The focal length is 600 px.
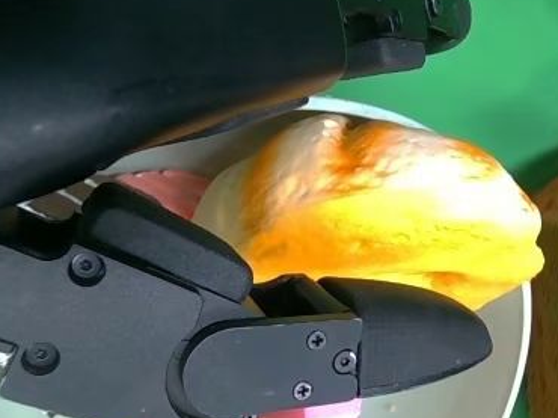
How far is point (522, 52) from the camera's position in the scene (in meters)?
0.28

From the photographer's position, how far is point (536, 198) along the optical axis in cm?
31.0

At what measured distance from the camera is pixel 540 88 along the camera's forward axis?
291 millimetres

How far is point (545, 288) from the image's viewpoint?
0.29m

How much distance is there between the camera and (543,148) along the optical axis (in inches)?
12.00

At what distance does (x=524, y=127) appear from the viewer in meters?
0.29

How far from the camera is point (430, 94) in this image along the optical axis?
0.881ft

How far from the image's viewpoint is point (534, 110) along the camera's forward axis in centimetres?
29.4

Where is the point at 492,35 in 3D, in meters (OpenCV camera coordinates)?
(0.099, -0.081, 0.269)

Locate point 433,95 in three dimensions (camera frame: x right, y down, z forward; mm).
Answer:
(71, -52, 269)

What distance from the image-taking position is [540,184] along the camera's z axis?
312 mm
